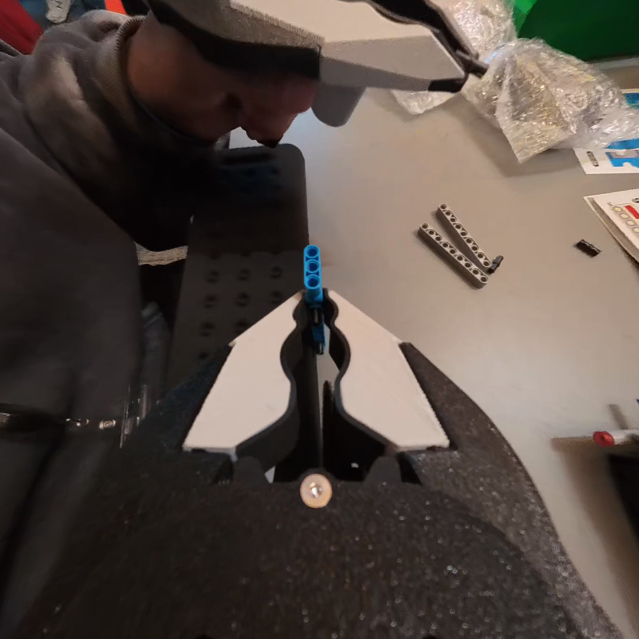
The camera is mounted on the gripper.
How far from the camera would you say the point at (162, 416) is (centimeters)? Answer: approx. 7.0 cm
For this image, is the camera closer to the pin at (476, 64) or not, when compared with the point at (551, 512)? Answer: yes
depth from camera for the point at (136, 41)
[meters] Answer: approx. 0.167 m
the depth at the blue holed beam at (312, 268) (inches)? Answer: approx. 4.9 in
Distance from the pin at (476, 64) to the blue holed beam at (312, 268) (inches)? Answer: approx. 4.4 in
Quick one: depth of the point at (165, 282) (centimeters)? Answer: approx. 23.9 cm
